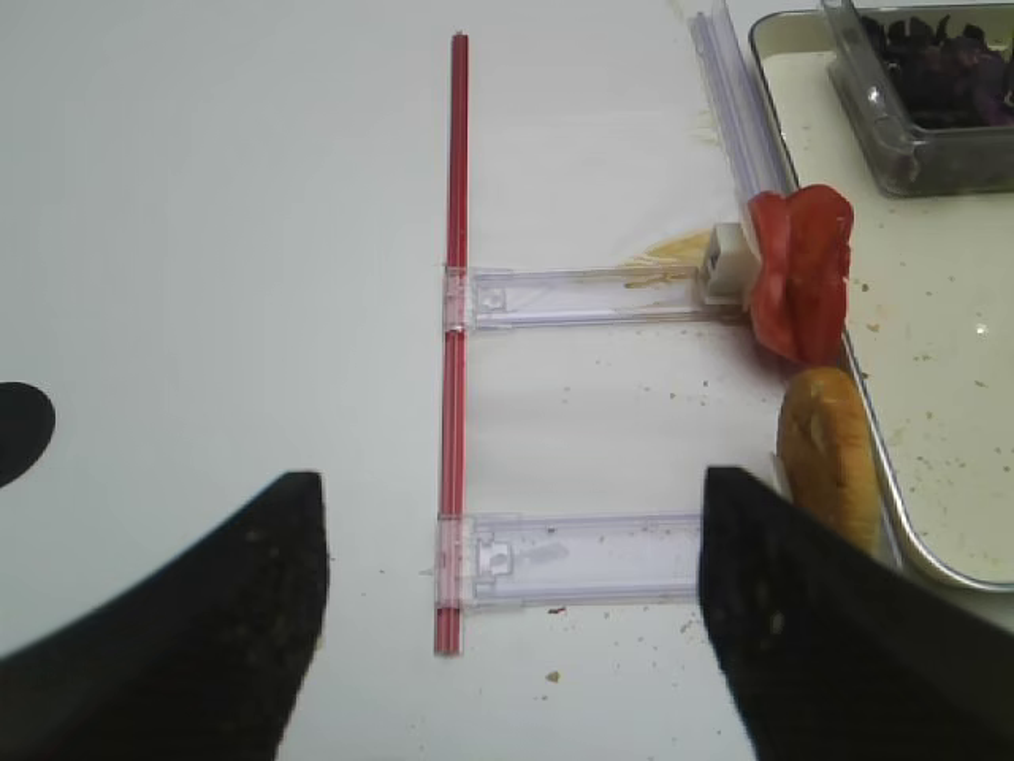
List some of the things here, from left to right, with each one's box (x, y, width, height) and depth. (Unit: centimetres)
black round object: [0, 382, 55, 105]; 38.2 cm
red rod: [434, 33, 35, 622]; 37.7 cm
clear plastic strip: [436, 514, 264, 95]; 33.4 cm
clear plastic strip: [445, 265, 298, 66]; 41.1 cm
clear plastic strip: [689, 0, 102, 206]; 49.0 cm
metal tray: [749, 11, 265, 580]; 37.8 cm
brown bread roll: [776, 368, 105, 184]; 26.9 cm
clear plastic container: [821, 0, 193, 197]; 41.7 cm
dark purple leafy vegetable: [862, 16, 152, 112]; 44.4 cm

